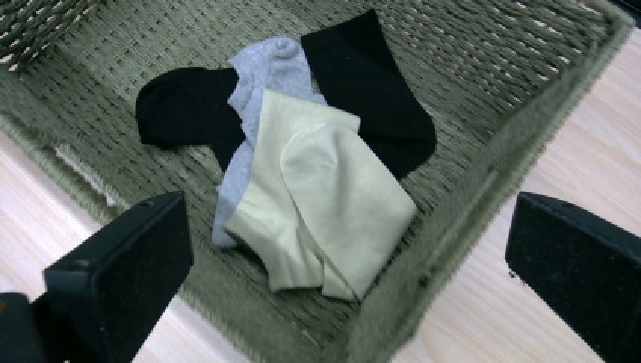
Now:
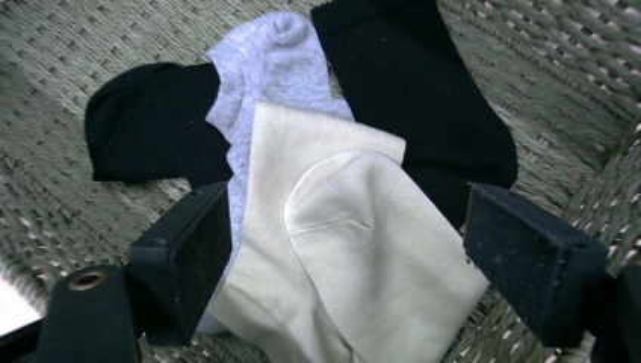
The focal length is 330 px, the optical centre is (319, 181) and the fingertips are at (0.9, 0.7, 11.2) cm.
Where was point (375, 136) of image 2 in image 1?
[340, 114]
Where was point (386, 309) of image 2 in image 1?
[346, 226]
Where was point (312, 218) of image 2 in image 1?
[298, 161]
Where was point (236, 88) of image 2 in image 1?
[249, 83]
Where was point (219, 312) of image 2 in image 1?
[233, 227]
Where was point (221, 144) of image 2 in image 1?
[236, 120]
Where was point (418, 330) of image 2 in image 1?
[367, 243]
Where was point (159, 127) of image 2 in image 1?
[191, 108]
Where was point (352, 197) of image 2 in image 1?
[325, 150]
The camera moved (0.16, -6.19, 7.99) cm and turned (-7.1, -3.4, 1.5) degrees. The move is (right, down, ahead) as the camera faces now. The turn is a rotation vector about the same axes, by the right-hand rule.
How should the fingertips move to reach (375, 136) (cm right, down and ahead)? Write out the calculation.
In image 1: (340, 114)
Lens distortion: small
With the camera's turn undone = (340, 114) rotated by (7.1, 3.4, -1.5) degrees = (358, 69)
Disparity in y = 69 - 136 = -67 px
Pixels from centre = 69 - 181 = -112 px
Depth = (focal length * move down - pixels from centre * move ahead) / disparity = (330 * (-6.19) - (-112) * 7.99) / (-67) = (-2042.7 - (-894.88)) / (-67) = -1147.82 / (-67) = 17.1 cm
Right of the camera = (x - centre x) * depth / focal length = (375 - 319) * 17.1 / 330 = 2.9 cm
Down from the camera = (y - centre y) * depth / focal length = (136 - 181) * 17.1 / 330 = -2.3 cm
From the fingertips = (right, down, depth) - fingertips = (2.9, -2.3, 17.1) - (0.9, 0.7, 11.2) = (2.0, -3.0, 5.9) cm
If I closed now, would that point be between the fingertips? no
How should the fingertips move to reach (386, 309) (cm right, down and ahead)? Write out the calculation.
In image 1: (346, 226)
Lens distortion: small
With the camera's turn undone = (346, 226) rotated by (7.1, 3.4, -1.5) degrees = (366, 184)
Disparity in y = 184 - 309 = -125 px
Pixels from centre = 184 - 181 = 3 px
Depth = (focal length * move down - pixels from centre * move ahead) / disparity = (330 * (-6.19) - 3 * 7.99) / (-125) = (-2042.7 - 23.97) / (-125) = -2066.67 / (-125) = 16.5 cm
Right of the camera = (x - centre x) * depth / focal length = (386 - 319) * 16.5 / 330 = 3.4 cm
Down from the camera = (y - centre y) * depth / focal length = (309 - 181) * 16.5 / 330 = 6.4 cm
From the fingertips = (right, down, depth) - fingertips = (3.4, 6.4, 16.5) - (0.9, 0.7, 11.2) = (2.5, 5.7, 5.3) cm
If I closed now, would that point be between the fingertips? no
